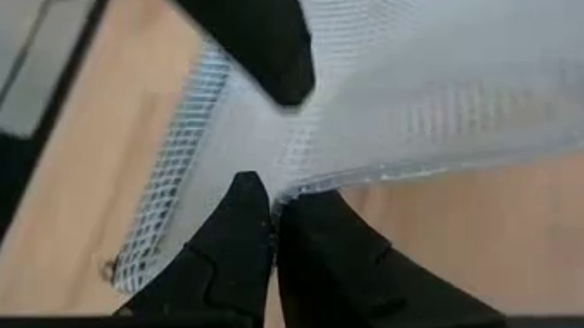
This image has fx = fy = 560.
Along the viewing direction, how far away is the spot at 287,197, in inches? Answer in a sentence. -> I'd estimate 3.7 in.
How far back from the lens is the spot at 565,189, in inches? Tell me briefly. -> Somewhere near 6.5 in.
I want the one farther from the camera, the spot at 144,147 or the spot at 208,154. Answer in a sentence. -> That's the spot at 144,147.
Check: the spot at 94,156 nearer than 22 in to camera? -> yep
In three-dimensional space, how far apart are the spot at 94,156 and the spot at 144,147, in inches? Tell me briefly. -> Approximately 1.4 in.
